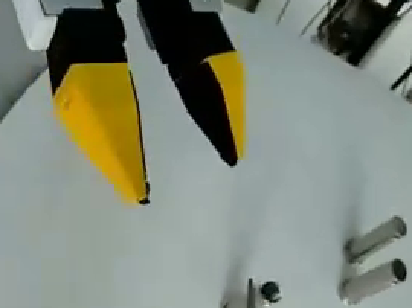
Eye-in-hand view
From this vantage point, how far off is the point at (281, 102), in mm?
374 mm
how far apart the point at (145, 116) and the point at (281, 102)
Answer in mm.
167 mm
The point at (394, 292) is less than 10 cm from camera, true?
No
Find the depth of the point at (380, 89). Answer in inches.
19.9 in
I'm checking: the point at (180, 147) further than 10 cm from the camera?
Yes
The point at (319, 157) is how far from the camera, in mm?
339 mm
